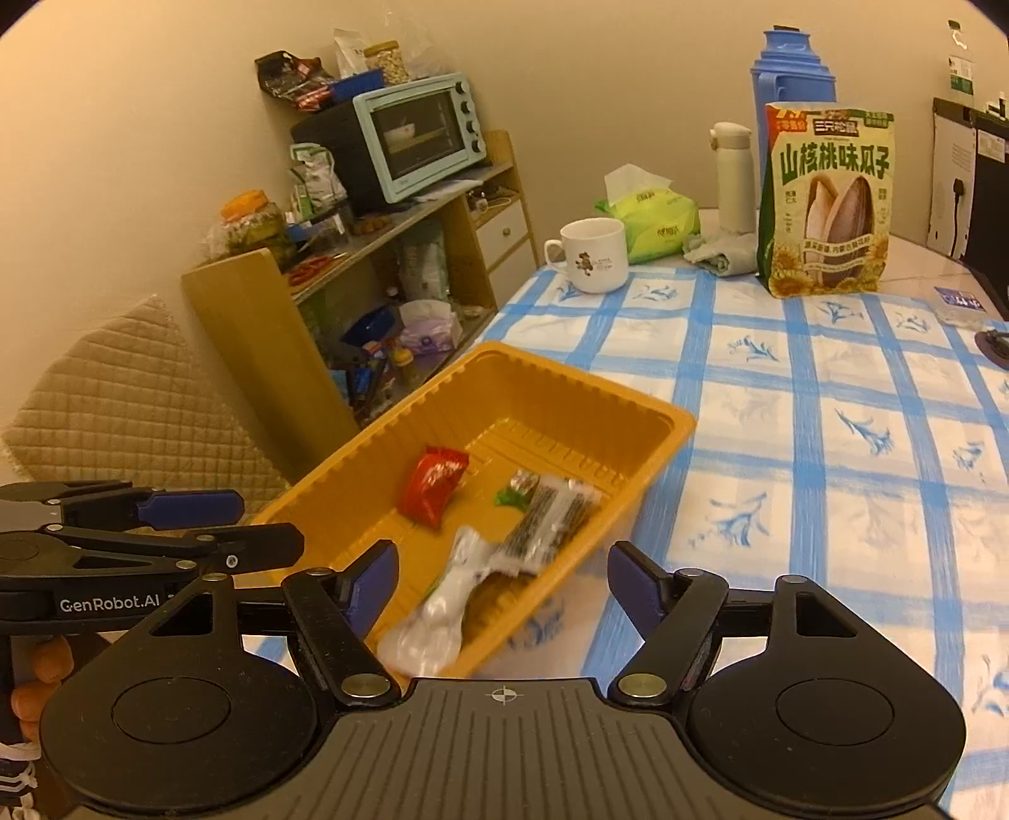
Is the gripper opening of 68mm too narrow to fit around the red packet near 436,483? (Y/N)
Answer:
N
Starting from the red packet near 436,483, which way in the image do you go to reach the white-and-green packet near 442,612: up or down?
Answer:
down
Which way, up or down in the image, would the orange tray near 568,373 have to slide to end up at the white-and-green packet near 442,612?
Answer:
down
